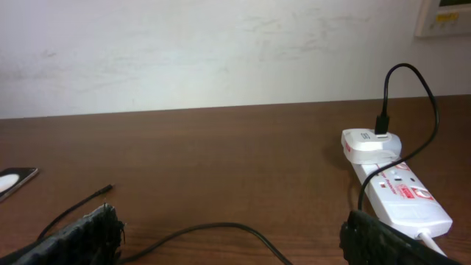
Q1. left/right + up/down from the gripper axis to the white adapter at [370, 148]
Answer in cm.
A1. 18.8 to the right; 8.6 down

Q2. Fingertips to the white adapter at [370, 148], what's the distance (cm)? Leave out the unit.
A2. 30.1

